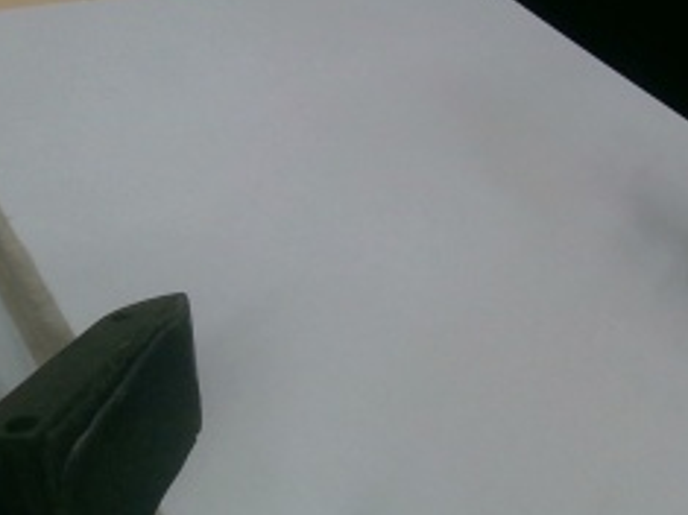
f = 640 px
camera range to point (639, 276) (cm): 38.8
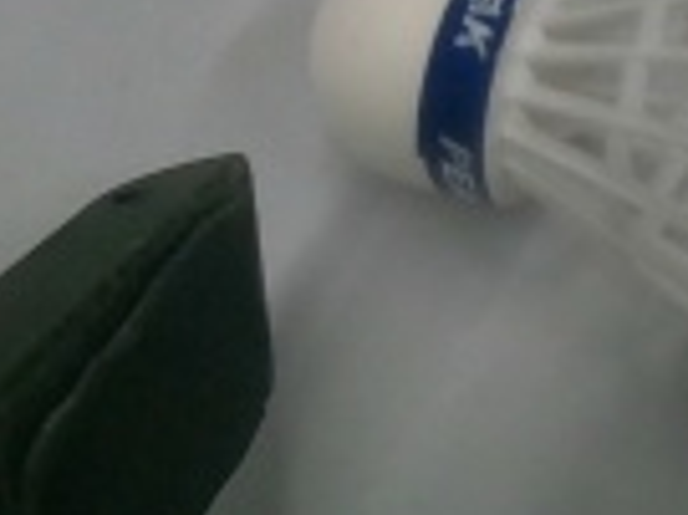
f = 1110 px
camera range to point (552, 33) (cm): 9.9
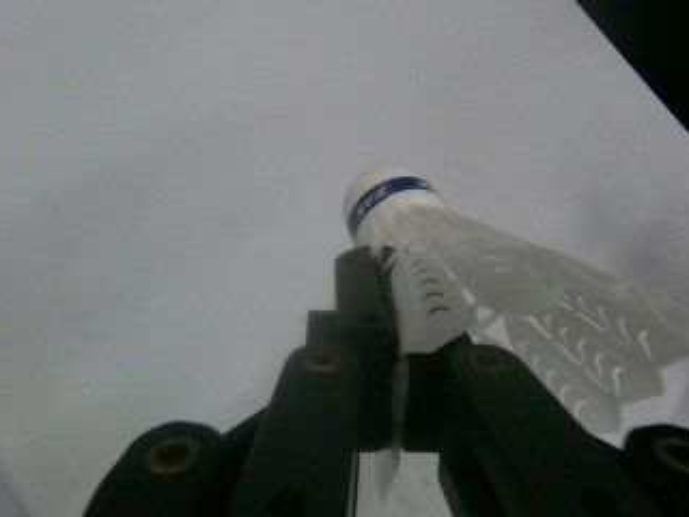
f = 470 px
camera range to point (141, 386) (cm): 21.9
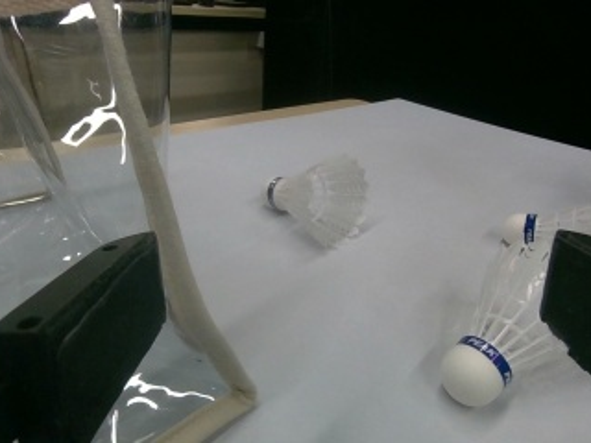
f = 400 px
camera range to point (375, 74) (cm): 105.0
